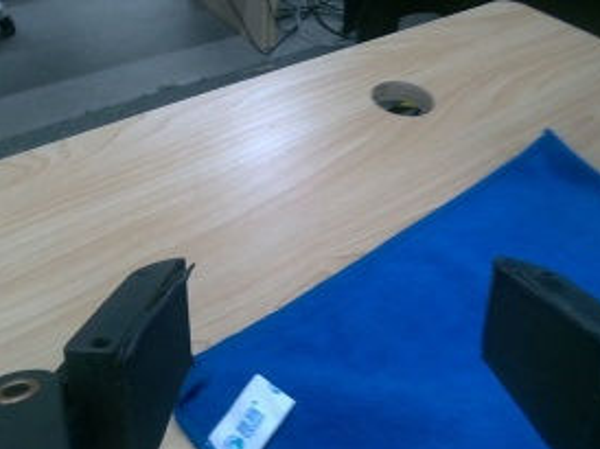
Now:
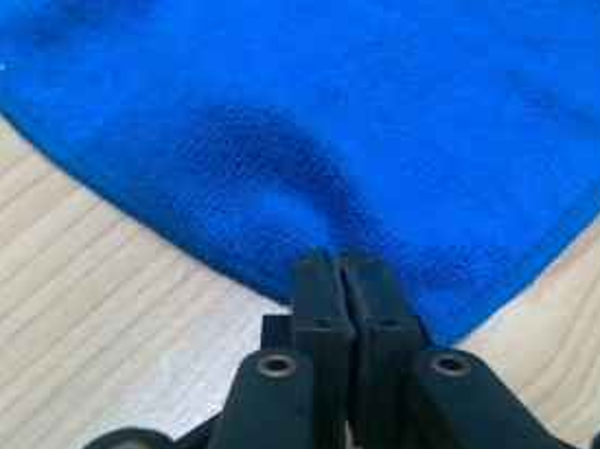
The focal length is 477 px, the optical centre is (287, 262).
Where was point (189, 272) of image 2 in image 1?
out of view
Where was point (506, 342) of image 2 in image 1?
out of view
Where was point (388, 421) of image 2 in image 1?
on the gripper
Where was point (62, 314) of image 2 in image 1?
out of view
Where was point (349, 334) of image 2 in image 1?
on the gripper
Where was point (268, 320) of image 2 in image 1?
out of view
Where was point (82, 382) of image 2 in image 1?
out of view
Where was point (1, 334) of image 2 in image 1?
out of view
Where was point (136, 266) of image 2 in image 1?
out of view
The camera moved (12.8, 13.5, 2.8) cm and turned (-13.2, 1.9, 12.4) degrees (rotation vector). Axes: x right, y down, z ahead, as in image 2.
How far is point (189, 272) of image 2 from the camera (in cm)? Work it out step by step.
Same point in image 1: out of view, so can't triangulate
Estimated depth ≈ 12.2 cm
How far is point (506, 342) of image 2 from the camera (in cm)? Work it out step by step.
Same point in image 1: out of view, so can't triangulate
Estimated depth ≈ 11.1 cm
